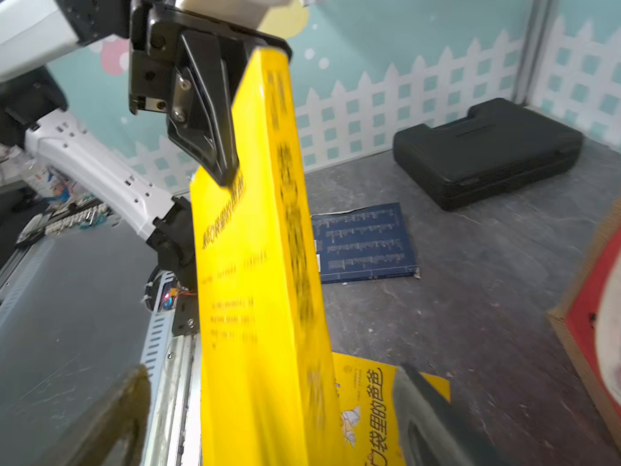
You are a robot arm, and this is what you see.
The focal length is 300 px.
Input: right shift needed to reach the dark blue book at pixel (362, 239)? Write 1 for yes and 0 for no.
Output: 1
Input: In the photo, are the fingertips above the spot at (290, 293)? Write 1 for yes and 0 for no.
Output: 0
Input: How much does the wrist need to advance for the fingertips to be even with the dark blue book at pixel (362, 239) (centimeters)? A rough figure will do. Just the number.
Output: 38
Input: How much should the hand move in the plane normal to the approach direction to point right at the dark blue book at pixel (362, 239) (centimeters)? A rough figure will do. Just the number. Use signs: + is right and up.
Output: 15, -17
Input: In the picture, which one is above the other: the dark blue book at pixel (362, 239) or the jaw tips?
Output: the dark blue book at pixel (362, 239)
